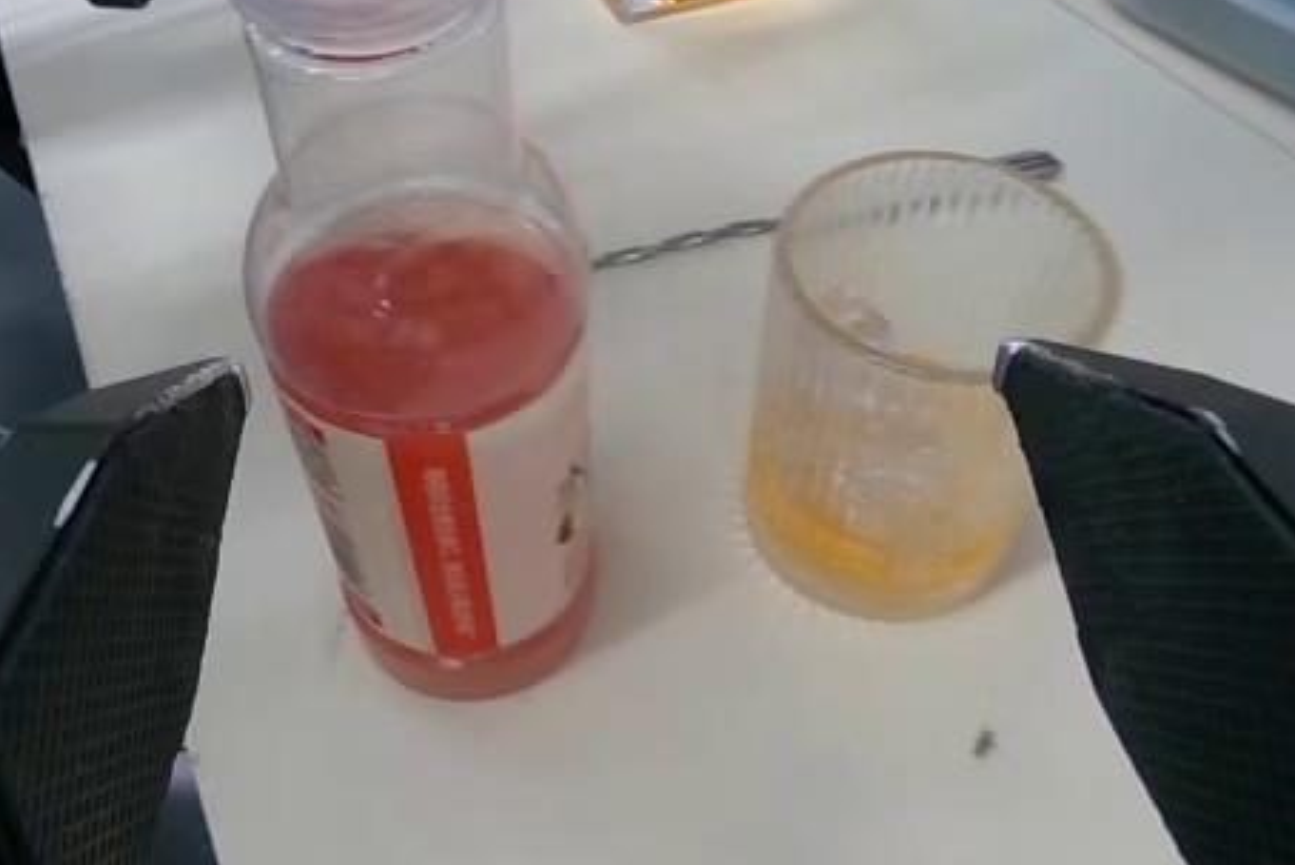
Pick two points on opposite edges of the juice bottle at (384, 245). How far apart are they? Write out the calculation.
True size ≈ 5.5 cm
Edges: (246, 277), (563, 204)
Apparent size = √((563 − 246)² + (277 − 204)²) = 325 px
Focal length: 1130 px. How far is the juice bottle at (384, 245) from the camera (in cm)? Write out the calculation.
Distance = focal length × true size ÷ apparent size = 1130 × 5.5 ÷ 325 = 19.1 cm
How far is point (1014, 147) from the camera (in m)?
0.392
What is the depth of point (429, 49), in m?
0.149
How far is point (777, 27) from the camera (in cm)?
45.1
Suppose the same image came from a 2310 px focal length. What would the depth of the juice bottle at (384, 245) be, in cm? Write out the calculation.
Distance = focal length × true size ÷ apparent size = 2310 × 5.5 ÷ 325 = 39.1 cm
